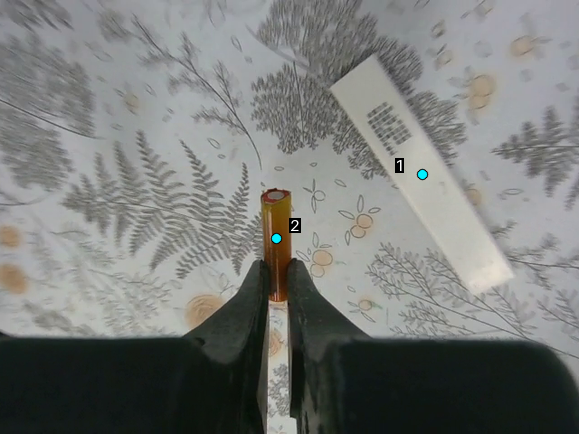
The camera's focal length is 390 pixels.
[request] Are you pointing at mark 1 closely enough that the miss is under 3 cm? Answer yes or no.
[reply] No
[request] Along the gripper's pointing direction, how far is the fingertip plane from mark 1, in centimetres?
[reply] ~8 cm
